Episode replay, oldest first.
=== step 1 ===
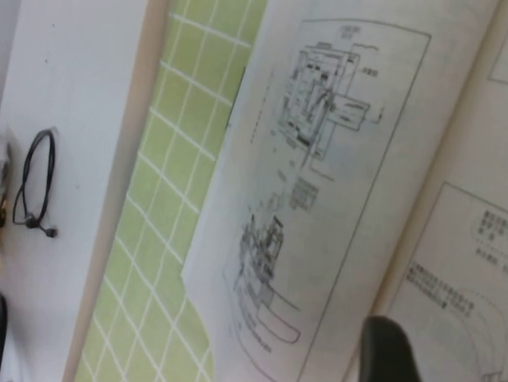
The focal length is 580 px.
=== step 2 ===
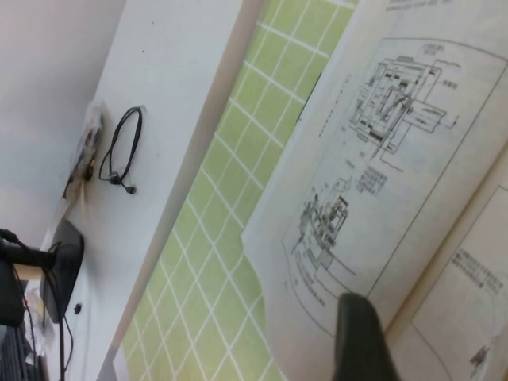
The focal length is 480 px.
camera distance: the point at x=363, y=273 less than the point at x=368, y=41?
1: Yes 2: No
1
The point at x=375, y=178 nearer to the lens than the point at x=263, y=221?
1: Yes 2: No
1
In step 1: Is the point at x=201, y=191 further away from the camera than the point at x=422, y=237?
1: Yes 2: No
1
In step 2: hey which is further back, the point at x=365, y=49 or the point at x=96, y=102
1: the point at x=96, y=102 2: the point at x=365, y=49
1
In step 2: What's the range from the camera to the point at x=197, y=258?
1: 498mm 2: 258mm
1
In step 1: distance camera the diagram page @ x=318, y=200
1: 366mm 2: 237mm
2
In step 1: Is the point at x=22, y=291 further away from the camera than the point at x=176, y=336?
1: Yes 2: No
1
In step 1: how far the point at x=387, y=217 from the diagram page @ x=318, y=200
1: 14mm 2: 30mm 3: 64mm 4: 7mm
2
